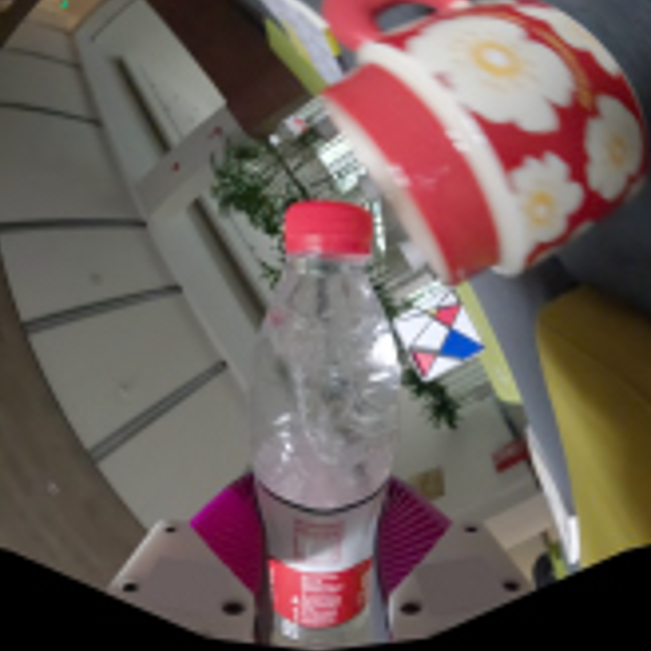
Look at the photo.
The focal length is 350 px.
- Tell me the distance from the viewpoint to the spot at pixel x=192, y=406. [meters]
= 3.54
- Of the spot at pixel x=101, y=367 and the spot at pixel x=97, y=244, which has the smaller depth?
= spot at pixel x=101, y=367
- What distance is the spot at pixel x=148, y=287 from the camera at, in meters?
= 3.84
- how much deeper in the frame is the spot at pixel x=184, y=216 than the spot at pixel x=109, y=240
[meters]
= 1.91
- How far off is the spot at pixel x=81, y=359 from whoever took this picture, in meters?
= 2.49
- Length of the straight line joining the spot at pixel x=184, y=216 and the spot at pixel x=81, y=359, in meters?
= 3.64
- How far is the spot at pixel x=101, y=367 located from the spot at pixel x=109, y=240, in meters?
= 1.73
